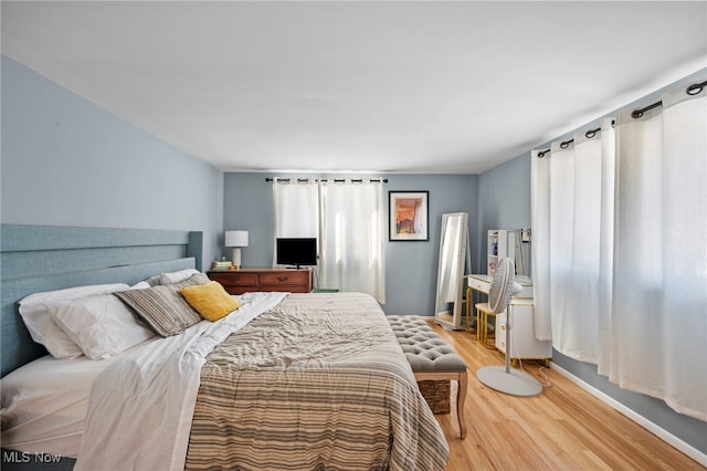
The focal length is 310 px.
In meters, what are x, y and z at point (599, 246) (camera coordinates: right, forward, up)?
(2.05, 2.62, -0.09)

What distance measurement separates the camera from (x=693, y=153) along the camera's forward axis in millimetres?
1900

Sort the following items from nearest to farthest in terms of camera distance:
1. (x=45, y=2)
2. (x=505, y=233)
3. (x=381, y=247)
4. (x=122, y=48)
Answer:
(x=45, y=2), (x=122, y=48), (x=505, y=233), (x=381, y=247)

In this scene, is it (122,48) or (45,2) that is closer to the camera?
(45,2)

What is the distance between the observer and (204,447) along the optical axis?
58.2 inches

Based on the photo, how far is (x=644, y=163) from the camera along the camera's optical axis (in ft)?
7.26

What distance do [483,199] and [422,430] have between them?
4304 mm

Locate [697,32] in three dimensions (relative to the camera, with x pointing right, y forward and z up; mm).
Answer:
(1776, 1625, 1046)

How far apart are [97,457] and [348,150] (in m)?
3.32

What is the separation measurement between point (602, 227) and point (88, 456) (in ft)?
11.6

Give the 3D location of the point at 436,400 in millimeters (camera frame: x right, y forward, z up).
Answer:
(650, 2453, -1287)

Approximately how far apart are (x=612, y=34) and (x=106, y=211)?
354cm

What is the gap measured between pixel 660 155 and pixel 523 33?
1.41 m

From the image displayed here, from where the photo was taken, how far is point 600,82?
2135mm

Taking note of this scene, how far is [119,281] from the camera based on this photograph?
8.52ft

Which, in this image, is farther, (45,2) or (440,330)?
(440,330)

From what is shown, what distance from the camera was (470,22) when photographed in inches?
60.1

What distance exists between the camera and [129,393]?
152 cm

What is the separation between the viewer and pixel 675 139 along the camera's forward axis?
6.49ft

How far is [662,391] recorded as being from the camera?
2.04 m

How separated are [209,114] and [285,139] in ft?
2.83

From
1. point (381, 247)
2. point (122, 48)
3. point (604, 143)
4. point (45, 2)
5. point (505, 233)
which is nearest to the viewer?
point (45, 2)

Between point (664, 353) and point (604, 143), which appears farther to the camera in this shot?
point (604, 143)
